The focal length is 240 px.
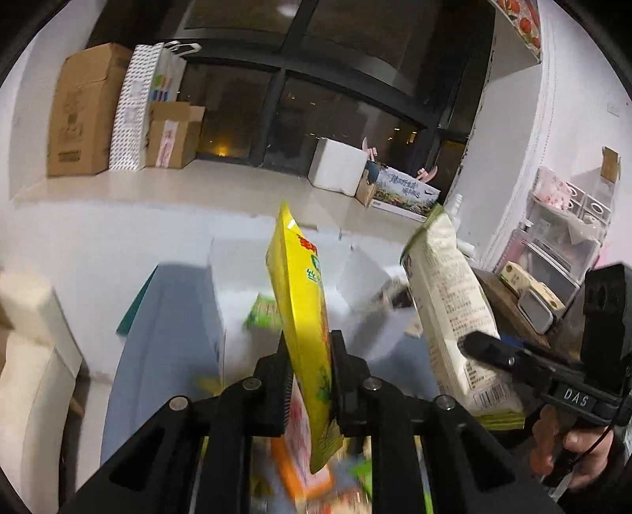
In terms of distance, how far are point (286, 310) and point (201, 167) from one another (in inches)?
30.38

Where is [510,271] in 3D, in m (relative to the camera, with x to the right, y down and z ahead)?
(0.675, -0.010, 0.621)

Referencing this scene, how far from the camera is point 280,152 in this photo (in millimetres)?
888

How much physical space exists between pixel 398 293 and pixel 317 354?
0.27 metres

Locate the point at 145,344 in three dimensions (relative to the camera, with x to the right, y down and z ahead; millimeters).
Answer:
(-237, 100, 278)

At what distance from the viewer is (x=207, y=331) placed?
1.117ft

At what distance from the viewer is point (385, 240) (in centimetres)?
54.5

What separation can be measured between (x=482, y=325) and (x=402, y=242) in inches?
18.42

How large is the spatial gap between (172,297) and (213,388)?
187 millimetres

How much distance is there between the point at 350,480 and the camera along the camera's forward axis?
0.671ft

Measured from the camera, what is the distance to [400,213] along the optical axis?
86.0cm

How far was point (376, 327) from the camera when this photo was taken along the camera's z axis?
1.020ft

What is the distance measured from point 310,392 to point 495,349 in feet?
0.45

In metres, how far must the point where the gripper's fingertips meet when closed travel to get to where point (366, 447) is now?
0.22

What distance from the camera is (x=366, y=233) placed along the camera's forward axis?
0.55m

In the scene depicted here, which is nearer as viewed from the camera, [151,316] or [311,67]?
[151,316]

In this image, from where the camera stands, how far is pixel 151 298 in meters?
0.35

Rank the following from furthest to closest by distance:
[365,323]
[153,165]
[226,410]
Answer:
1. [153,165]
2. [365,323]
3. [226,410]

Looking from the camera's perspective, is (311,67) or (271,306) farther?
(311,67)

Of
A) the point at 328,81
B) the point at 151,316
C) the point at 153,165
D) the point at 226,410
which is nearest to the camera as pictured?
the point at 226,410

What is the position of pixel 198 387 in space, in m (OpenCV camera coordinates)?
(-0.143, 0.143, 0.258)

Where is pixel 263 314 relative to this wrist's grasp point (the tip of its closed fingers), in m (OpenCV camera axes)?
(-0.077, 0.032, 0.254)

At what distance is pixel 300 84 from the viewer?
2.410 ft

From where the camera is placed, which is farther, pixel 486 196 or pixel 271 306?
pixel 486 196

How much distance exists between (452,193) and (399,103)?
447 millimetres

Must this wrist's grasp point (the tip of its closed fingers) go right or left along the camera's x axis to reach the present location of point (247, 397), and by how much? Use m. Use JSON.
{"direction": "left", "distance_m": 0.020}

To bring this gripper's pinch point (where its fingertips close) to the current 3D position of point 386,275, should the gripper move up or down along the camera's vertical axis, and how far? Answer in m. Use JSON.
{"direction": "up", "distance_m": 0.032}
